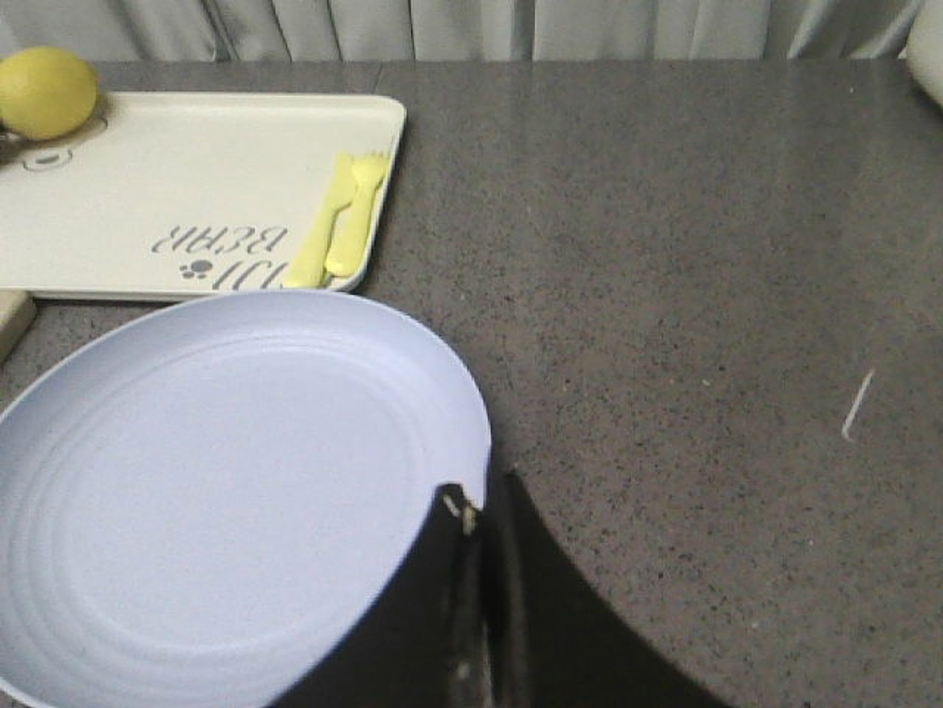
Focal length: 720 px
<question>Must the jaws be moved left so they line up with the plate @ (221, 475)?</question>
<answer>yes</answer>
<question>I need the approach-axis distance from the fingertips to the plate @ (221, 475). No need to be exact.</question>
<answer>Looks like 8 inches.</answer>
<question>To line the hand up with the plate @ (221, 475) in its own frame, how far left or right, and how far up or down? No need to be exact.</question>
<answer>Shift 5 inches to the left and 4 inches down.</answer>
